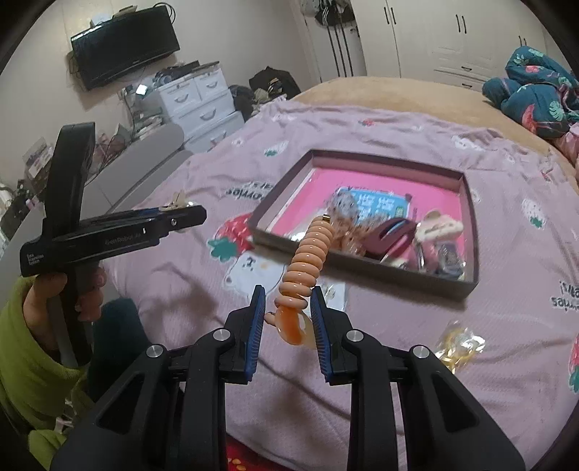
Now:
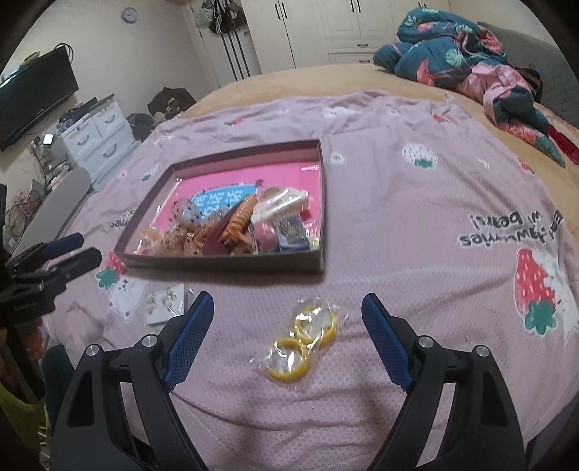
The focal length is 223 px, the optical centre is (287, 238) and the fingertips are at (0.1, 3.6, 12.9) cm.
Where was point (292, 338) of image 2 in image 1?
[444, 355]
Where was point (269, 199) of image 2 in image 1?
[431, 221]
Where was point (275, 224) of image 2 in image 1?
[437, 247]
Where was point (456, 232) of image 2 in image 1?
[550, 293]
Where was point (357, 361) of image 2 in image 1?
[482, 381]
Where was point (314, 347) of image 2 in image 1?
[458, 366]
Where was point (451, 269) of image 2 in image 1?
[543, 322]
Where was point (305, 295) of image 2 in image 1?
[453, 319]
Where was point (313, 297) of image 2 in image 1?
[460, 322]
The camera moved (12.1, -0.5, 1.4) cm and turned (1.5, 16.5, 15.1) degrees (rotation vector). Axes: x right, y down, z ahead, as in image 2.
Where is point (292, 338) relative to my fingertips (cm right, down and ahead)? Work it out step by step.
In image 1: (444, 355)
Lens distortion: too large to triangulate
Estimated depth ≈ 17.2 cm
Right of the camera ≈ 0.4 cm
Down from the camera ≈ 8.3 cm
Offset = (right, down, depth) − fingertips = (0.4, 8.3, 17.2) − (0.1, 3.6, 12.9) = (0.3, 4.7, 4.3) cm
Between the fingers? no
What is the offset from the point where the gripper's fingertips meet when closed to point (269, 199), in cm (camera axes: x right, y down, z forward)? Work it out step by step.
In image 1: (431, 221)
Lens distortion: too large to triangulate
Estimated depth ≈ 27.0 cm
Right of the camera = (x − centre x) × depth ÷ focal length = (269 − 287) × 27.0 ÷ 223 = -2.2 cm
Down from the camera = (y − centre y) × depth ÷ focal length = (199 − 238) × 27.0 ÷ 223 = -4.7 cm
Offset = (right, down, depth) − fingertips = (-2.2, -4.7, 27.0) − (0.1, 3.6, 12.9) = (-2.3, -8.3, 14.1) cm
Between the fingers? no
